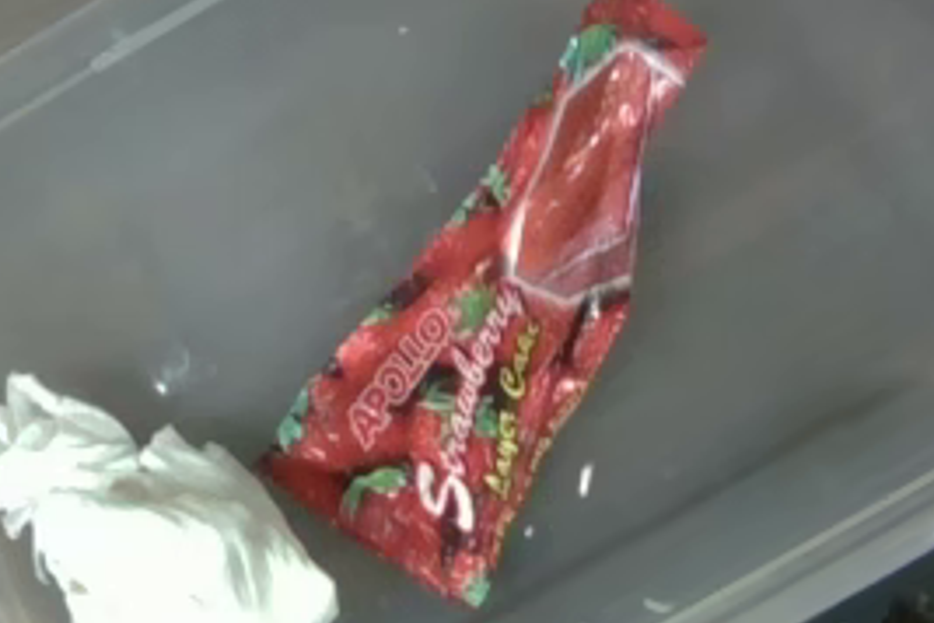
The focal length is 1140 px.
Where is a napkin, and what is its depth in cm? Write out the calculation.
Pixel: (155, 551)
Edges: (56, 583), (232, 457)
Size in pixels = √((232 − 56)² + (583 − 457)²) = 216 px
Actual size ≈ 4.2 cm
Depth = focal length × actual size ÷ size in pixels = 1140 × 4.2 ÷ 216 = 22.2 cm
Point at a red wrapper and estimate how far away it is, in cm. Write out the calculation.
Pixel: (522, 306)
Edges: (434, 236), (621, 331)
Size in pixels = √((621 − 434)² + (331 − 236)²) = 210 px
Actual size ≈ 4.5 cm
Depth = focal length × actual size ÷ size in pixels = 1140 × 4.5 ÷ 210 = 24.4 cm
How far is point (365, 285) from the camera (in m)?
0.265
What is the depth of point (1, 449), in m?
0.242
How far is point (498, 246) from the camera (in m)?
0.246
